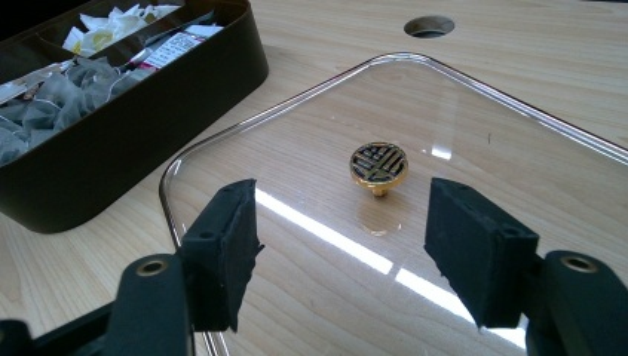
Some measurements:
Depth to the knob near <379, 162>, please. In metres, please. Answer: 0.182 metres
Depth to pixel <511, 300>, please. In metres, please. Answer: 0.072 metres
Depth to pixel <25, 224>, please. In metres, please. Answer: 0.222 metres
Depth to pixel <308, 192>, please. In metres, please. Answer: 0.216 metres
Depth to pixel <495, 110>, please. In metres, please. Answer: 0.235 metres
